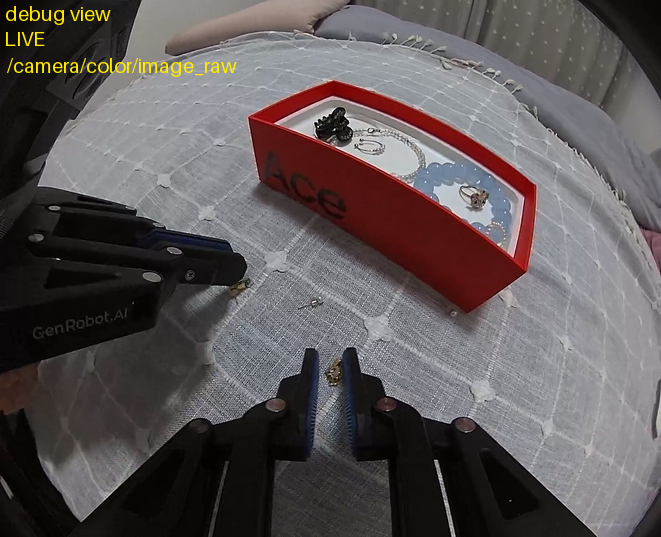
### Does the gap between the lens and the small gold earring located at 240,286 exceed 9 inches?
no

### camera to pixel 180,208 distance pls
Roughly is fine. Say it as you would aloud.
seven inches

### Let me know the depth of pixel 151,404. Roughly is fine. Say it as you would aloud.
four inches

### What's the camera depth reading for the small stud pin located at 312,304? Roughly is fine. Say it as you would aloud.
six inches

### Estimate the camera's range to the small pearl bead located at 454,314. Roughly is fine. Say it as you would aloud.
six inches

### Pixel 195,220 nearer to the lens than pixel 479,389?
no

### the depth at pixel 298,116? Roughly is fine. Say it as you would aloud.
six inches

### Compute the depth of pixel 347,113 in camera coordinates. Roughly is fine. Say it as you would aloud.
seven inches

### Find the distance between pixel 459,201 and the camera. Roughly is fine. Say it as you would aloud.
five inches

